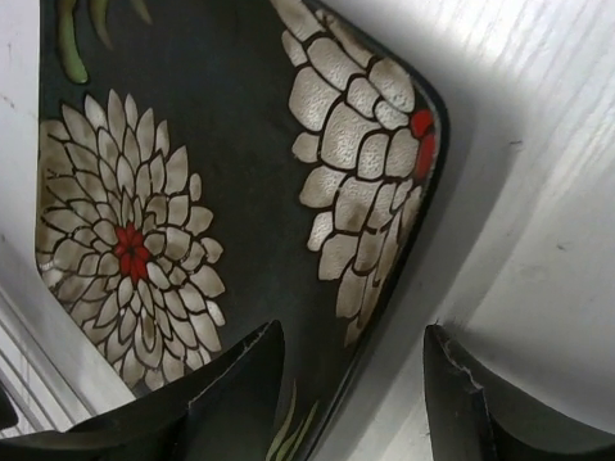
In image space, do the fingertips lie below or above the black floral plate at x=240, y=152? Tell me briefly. The fingertips appear below the black floral plate at x=240, y=152 in the photo.
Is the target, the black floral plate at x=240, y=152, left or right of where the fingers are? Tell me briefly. Left!
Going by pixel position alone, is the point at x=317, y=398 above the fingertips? No.
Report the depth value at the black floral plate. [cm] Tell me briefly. Its depth is about 17.3 centimeters.
